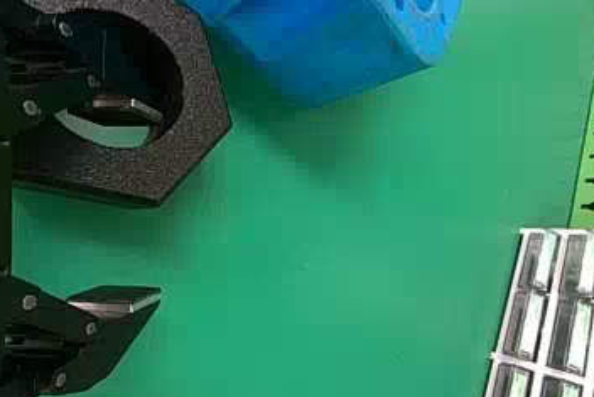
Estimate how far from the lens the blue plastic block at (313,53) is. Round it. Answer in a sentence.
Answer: The z-distance from the camera to the blue plastic block at (313,53) is 18 centimeters.
